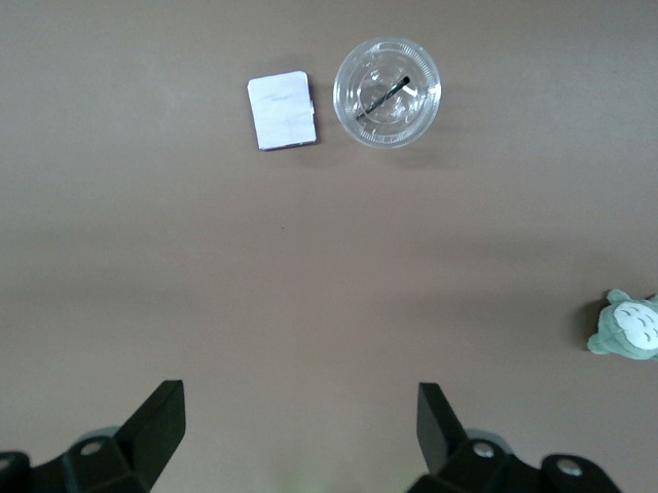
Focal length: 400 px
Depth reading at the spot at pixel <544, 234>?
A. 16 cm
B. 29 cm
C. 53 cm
C
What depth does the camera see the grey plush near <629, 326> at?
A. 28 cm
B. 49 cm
B
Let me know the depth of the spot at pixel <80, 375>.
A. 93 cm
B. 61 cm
B
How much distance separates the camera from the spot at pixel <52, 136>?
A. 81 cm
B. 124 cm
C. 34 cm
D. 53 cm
D
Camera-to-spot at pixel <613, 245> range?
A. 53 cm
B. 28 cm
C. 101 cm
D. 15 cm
A
